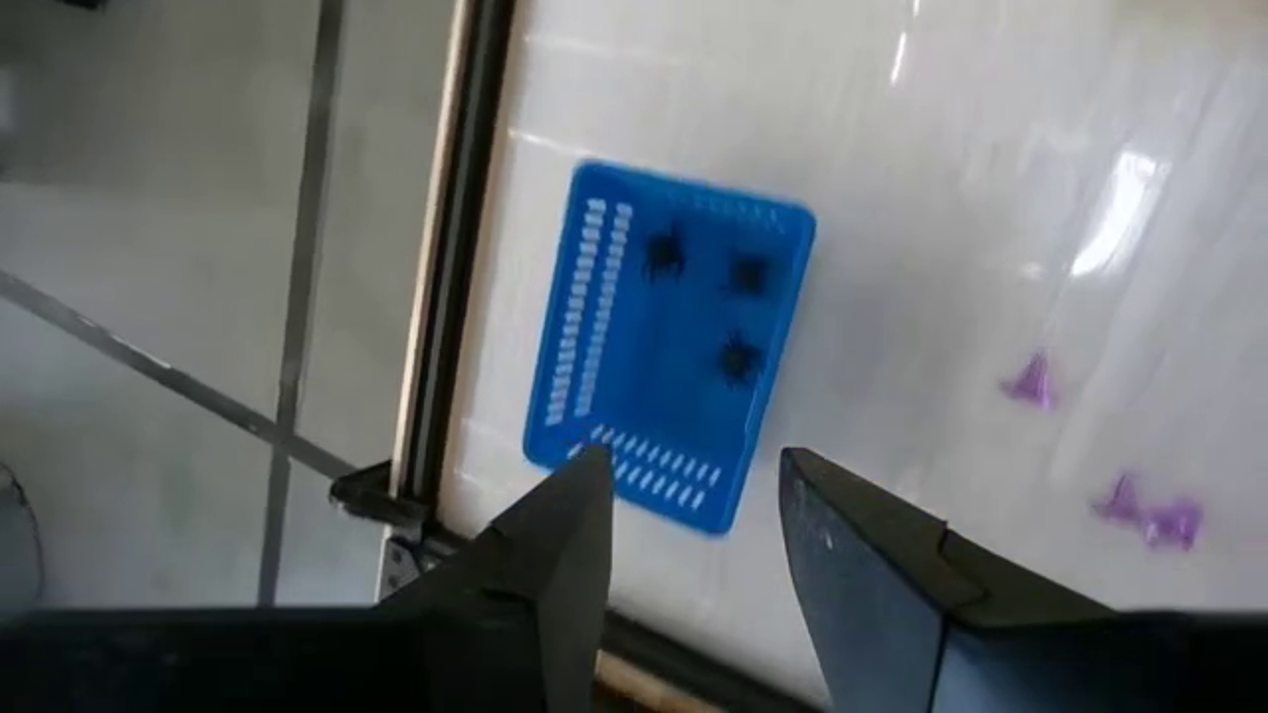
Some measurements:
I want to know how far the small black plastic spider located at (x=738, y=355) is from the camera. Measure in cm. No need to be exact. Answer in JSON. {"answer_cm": 33}
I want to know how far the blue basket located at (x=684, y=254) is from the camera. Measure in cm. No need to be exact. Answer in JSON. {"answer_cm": 33}
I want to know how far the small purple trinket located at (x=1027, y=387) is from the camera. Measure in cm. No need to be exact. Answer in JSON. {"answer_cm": 29}
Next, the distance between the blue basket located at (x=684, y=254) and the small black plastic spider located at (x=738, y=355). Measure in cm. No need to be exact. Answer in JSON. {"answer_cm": 6}
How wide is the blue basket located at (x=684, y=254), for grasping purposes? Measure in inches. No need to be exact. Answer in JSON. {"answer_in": 4}
